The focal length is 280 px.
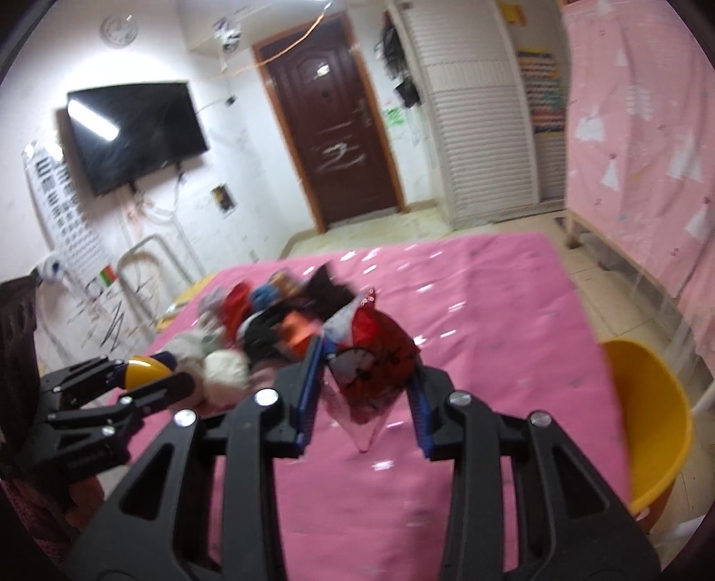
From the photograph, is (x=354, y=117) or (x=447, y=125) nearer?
(x=447, y=125)

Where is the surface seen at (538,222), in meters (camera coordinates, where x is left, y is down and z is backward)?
(-1.318, -0.442, -1.721)

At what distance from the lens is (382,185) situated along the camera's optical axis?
2.45 metres

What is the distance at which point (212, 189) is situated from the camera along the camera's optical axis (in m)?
1.56

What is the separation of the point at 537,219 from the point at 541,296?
6.586 feet

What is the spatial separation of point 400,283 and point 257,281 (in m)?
0.24

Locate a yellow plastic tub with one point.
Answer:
[644,429]

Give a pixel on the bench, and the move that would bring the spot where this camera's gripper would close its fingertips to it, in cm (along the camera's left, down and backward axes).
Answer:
[492,313], offset (-11.5, -0.8, -9.7)

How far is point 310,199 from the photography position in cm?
250.6

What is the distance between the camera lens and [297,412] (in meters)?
0.07

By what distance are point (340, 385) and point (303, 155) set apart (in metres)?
2.60

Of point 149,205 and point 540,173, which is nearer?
point 149,205

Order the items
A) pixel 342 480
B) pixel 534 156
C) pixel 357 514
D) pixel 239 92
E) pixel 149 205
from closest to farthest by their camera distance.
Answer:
pixel 357 514 < pixel 342 480 < pixel 149 205 < pixel 534 156 < pixel 239 92

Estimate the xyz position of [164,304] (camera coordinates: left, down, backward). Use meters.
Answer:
(0.917, 0.103, -1.029)

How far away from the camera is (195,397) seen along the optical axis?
214mm

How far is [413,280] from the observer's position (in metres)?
0.30

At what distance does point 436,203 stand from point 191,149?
2.03m

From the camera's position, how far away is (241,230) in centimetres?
185.9

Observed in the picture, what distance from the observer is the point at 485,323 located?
220 millimetres
